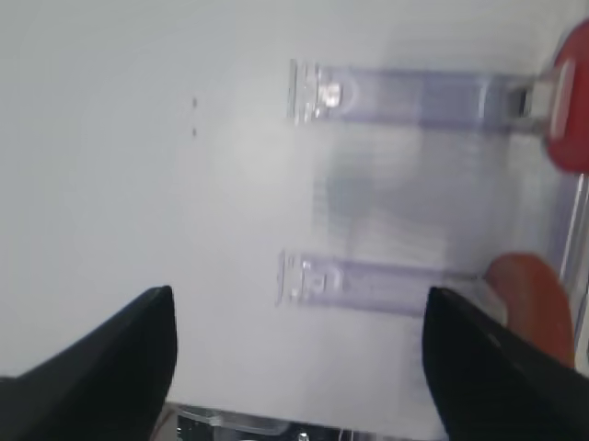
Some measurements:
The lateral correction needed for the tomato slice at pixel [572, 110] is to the right.
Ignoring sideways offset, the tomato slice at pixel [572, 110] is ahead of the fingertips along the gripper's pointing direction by 110mm.
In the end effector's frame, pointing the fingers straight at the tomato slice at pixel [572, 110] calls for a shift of 130mm to the right and 31mm up.
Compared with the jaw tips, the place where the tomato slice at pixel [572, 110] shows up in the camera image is higher.
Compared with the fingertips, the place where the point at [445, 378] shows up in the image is lower.
